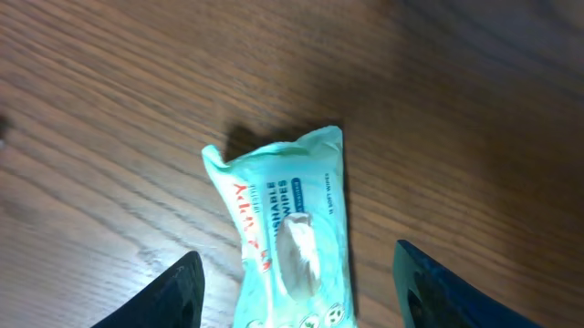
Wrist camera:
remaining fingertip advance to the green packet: 2.1 in
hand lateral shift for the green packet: left by 0.2 in
